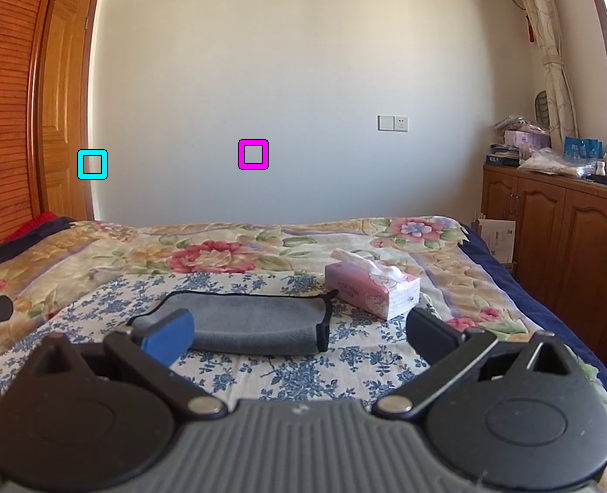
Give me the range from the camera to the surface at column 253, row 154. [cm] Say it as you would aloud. One hundred seventy-nine centimetres.
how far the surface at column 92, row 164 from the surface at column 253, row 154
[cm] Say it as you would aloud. One hundred eighteen centimetres.
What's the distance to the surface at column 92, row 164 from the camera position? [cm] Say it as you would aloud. One hundred eighty-three centimetres.
